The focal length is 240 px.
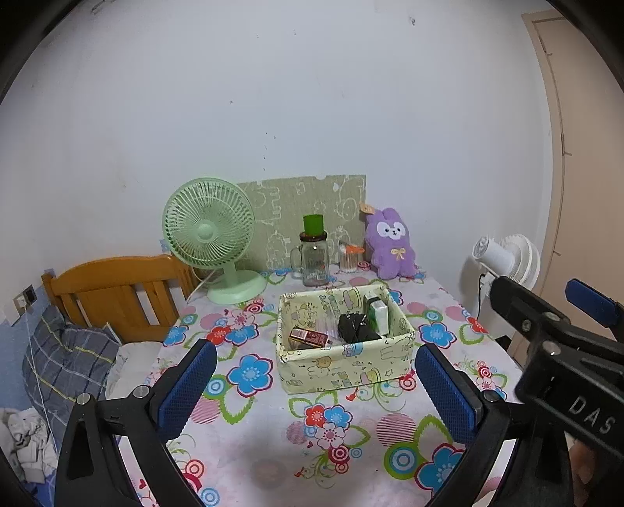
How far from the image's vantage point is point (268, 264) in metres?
0.758

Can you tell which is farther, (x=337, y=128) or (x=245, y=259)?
(x=245, y=259)

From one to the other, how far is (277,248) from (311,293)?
34.8cm

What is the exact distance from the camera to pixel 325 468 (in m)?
0.225

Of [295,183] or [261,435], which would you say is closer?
[261,435]

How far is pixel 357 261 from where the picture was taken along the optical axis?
2.334 feet

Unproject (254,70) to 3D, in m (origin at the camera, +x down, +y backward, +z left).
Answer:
(-0.581, -0.489, 0.174)

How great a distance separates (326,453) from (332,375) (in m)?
0.114

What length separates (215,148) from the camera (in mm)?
583

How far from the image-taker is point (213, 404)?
316mm

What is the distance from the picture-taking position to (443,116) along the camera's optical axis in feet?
1.962

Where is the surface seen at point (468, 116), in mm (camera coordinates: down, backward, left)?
(-564, -596, -558)

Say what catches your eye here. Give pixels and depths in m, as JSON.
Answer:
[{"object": "orange lid", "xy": [355, 249], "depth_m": 0.661}, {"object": "cartoon-printed fabric box", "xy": [343, 371], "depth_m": 0.316}, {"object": "green desk fan", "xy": [212, 242], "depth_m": 0.475}, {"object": "counter", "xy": [272, 449], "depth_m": 0.252}, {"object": "green cap", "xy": [313, 225], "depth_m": 0.590}, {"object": "purple plush rabbit", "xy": [390, 246], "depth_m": 0.643}]

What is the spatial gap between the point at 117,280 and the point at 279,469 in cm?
83.9

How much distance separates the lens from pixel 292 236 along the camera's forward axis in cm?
73.0

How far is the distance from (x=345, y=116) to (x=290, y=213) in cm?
34.0

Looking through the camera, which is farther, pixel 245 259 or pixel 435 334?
pixel 245 259

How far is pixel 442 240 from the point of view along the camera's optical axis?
2.607 ft
